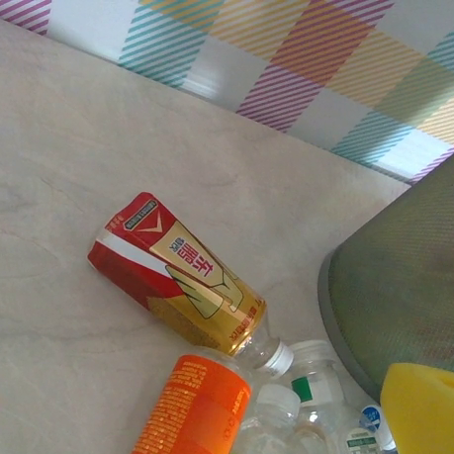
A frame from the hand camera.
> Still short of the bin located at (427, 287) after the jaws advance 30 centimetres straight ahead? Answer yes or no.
No.
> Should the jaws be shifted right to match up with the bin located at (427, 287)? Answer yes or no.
Yes.
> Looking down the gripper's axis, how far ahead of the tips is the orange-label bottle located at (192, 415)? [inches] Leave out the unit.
4.0
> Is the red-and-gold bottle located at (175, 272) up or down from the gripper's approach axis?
down
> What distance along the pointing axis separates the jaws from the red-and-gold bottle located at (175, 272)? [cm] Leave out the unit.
17.7
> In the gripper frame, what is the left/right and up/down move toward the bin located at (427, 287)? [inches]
right: 7.6 / down: 3.8
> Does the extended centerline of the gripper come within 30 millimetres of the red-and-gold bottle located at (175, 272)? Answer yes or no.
No.
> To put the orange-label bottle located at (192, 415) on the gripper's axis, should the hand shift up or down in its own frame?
down
